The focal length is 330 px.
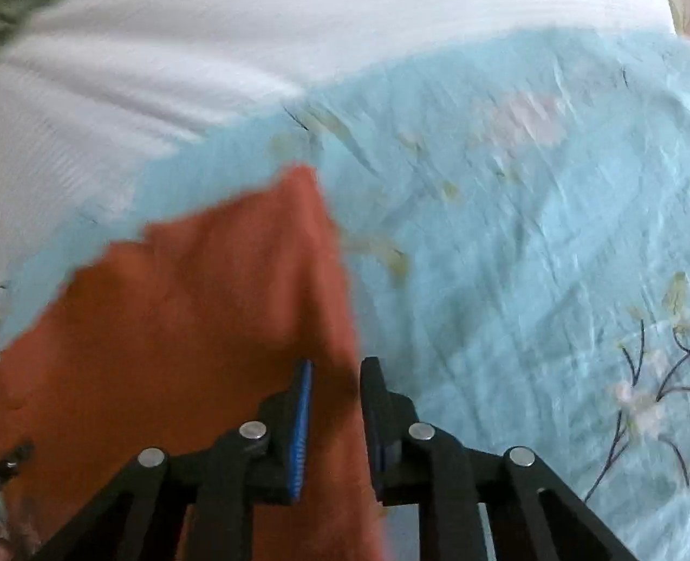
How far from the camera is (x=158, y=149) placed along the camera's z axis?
0.319 m

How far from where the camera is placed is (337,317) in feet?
0.481

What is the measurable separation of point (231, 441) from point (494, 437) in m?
0.090

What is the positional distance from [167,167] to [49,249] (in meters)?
0.278

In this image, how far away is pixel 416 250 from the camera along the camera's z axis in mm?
156

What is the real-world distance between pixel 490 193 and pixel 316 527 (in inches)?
6.70

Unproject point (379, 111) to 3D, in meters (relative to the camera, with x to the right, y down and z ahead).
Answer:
(0.027, -0.129, 0.230)

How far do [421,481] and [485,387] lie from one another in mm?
60

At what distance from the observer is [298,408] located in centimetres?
8.9

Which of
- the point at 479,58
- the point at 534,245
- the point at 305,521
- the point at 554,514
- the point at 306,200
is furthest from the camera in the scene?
the point at 479,58

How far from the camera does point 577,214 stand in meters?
0.131

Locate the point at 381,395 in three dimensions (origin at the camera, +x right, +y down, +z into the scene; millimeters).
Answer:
(11, 34, 95)

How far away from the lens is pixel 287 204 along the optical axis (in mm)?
176

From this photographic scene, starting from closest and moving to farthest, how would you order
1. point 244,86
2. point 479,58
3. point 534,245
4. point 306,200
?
point 534,245 < point 306,200 < point 479,58 < point 244,86

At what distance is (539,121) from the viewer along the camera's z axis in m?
0.168

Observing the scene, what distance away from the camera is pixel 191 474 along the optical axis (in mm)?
64

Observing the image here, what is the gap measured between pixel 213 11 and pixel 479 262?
323 millimetres

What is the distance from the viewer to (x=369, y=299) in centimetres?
15.4

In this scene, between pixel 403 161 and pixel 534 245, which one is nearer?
pixel 534 245

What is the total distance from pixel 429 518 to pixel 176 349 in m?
0.179

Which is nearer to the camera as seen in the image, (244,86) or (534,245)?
(534,245)

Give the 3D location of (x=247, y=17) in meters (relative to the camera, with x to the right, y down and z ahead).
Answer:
(-0.090, -0.254, 0.235)

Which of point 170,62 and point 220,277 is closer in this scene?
point 220,277
